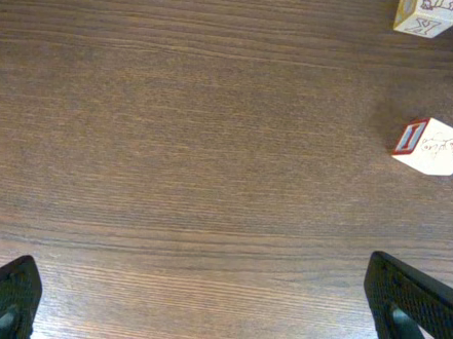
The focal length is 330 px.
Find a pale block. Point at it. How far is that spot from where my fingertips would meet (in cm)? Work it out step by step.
Where the fingertips would meet: pixel (202, 273), depth ≈ 9.5 cm
Pale block: pixel (431, 145), depth ≈ 22.7 cm
Ahead = object depth - fingertip depth = 22.7 - 9.5 = 13.2 cm
Right of the fingertips ≈ 15.6 cm
Down from the fingertips ≈ -4.0 cm
Distance = √(ahead² + right² + down²) = √(13.2² + 15.6² + (-4.0)²) = 20.8 cm
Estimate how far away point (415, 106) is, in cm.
26.0
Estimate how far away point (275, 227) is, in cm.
26.0
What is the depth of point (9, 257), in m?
0.267
